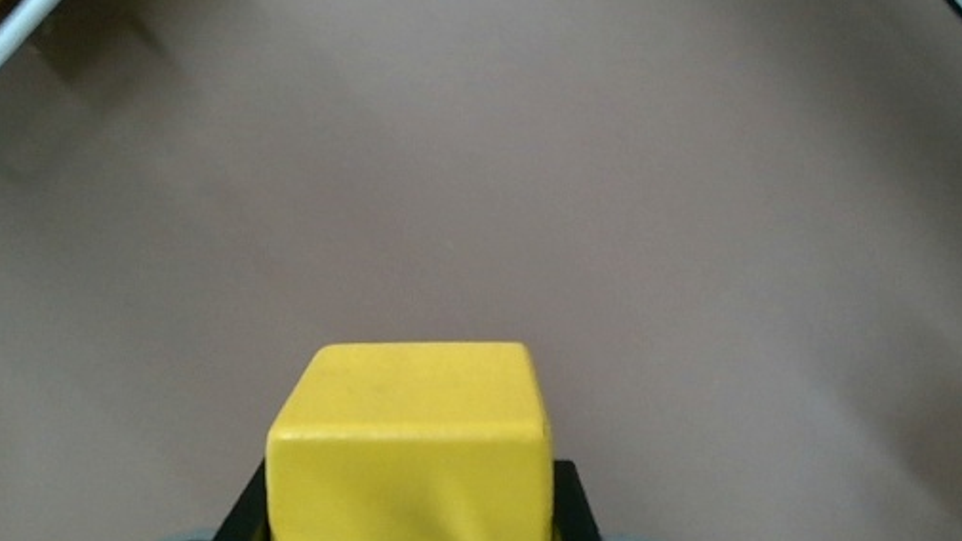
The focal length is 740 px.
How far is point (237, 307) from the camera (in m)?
0.625
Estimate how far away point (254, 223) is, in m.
0.617
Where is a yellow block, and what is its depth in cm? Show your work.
Location: (406, 448)
Opposite edges: (269, 513), (551, 510)
Apparent span = √((551 - 269)² + (513 - 510)²) = 282 px
Actual span ≈ 4.8 cm
Depth = focal length · actual span / apparent span = 740 · 4.8 / 282 = 12.6 cm
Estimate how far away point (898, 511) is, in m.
0.604
